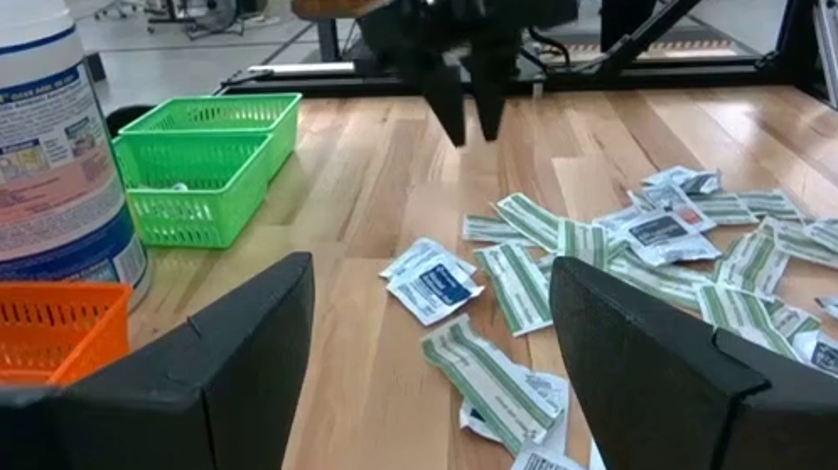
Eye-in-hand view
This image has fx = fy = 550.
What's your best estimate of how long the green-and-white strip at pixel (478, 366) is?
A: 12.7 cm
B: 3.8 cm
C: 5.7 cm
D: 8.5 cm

D

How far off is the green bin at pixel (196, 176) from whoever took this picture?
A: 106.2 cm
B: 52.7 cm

B

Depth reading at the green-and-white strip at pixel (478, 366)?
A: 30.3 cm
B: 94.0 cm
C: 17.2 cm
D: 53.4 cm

A

